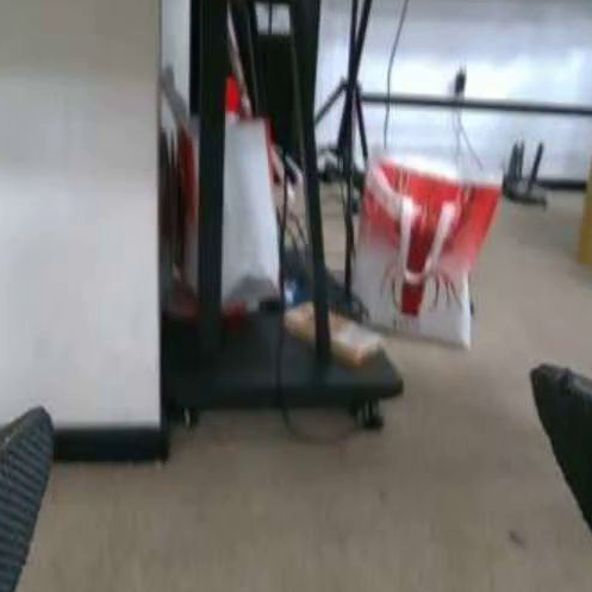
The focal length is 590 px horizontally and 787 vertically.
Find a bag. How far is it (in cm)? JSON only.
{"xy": [424, 225], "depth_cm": 128.4}
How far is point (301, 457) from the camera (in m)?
0.953
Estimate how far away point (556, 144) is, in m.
2.987
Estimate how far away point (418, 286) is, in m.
1.318
